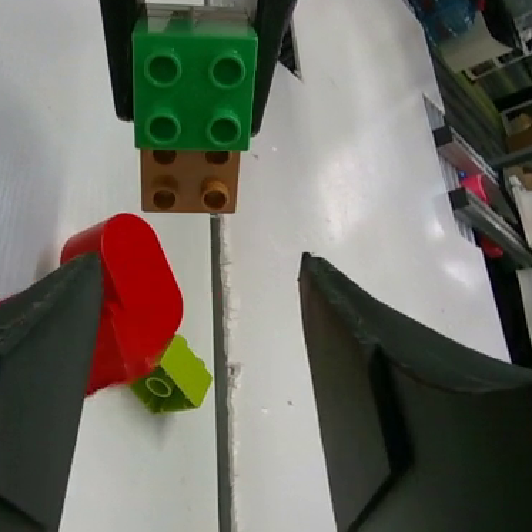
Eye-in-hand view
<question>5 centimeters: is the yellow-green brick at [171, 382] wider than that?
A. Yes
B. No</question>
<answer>B. No</answer>
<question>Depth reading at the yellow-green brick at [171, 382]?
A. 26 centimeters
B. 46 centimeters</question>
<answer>A. 26 centimeters</answer>
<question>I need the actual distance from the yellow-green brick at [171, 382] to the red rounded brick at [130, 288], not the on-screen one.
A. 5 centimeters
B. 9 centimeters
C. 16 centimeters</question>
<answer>A. 5 centimeters</answer>
